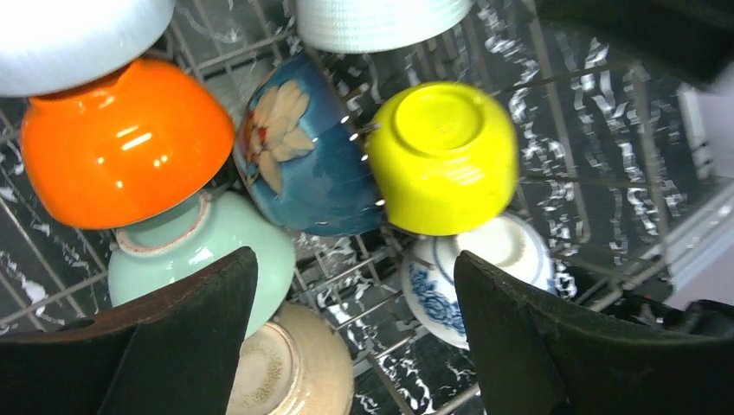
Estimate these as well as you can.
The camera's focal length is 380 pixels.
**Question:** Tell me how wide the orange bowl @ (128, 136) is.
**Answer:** 7.2 cm

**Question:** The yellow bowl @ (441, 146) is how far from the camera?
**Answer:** 22.4 cm

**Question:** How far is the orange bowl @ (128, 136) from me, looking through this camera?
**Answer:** 18.4 cm

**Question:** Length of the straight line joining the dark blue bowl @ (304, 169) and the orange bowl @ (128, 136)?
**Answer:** 8.8 cm

